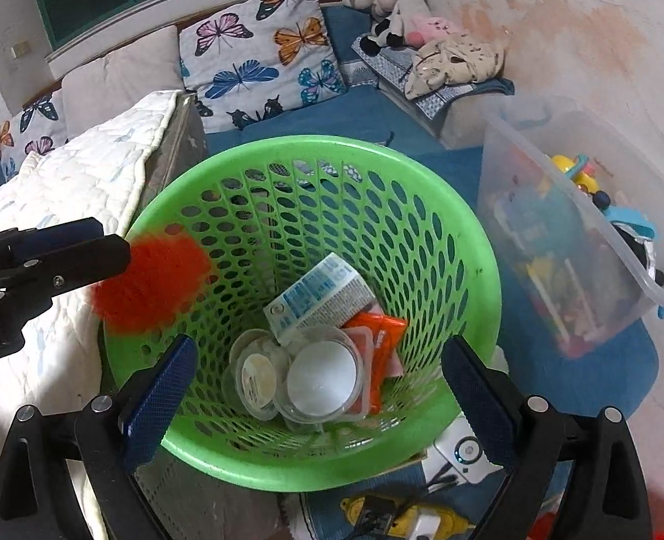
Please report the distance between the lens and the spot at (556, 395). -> 368 mm
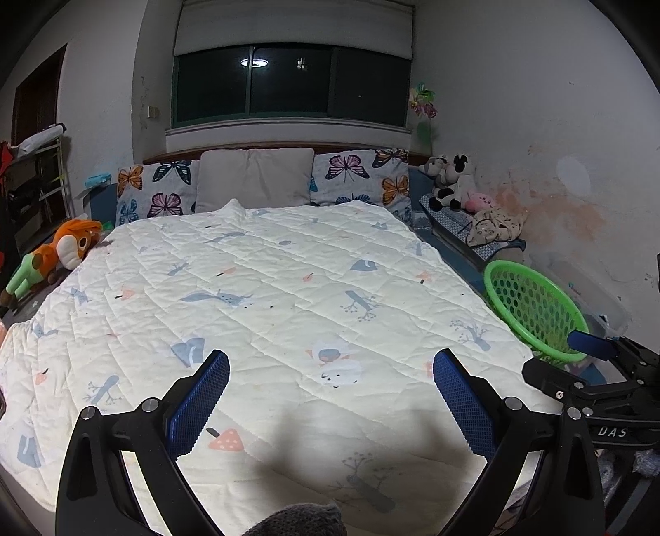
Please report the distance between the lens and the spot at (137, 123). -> 1029 mm
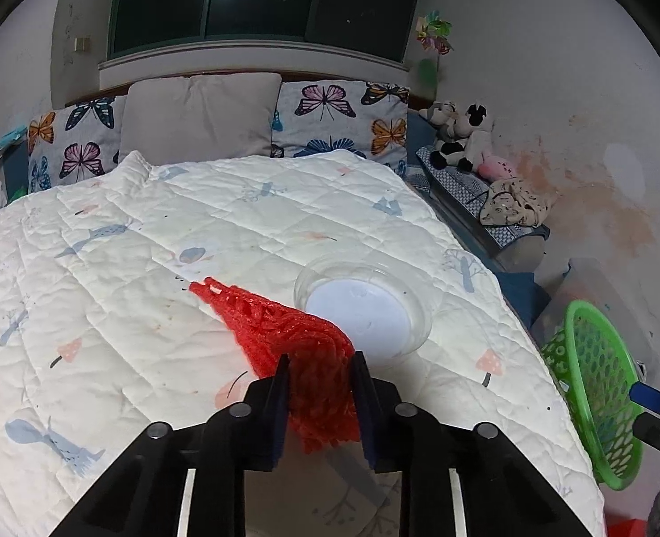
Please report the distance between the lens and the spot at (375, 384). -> 91 mm
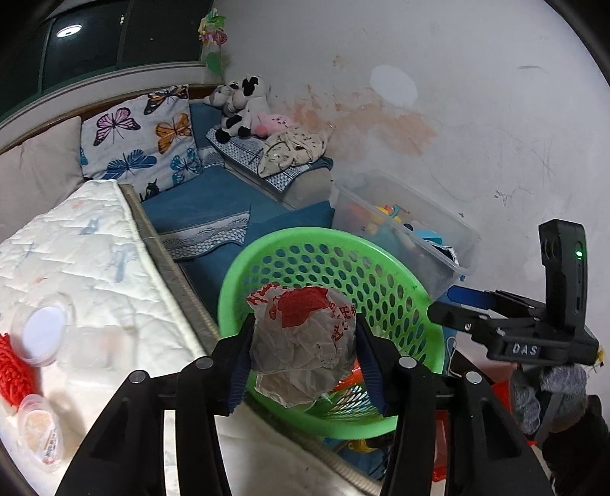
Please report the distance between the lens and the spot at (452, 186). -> 652 mm
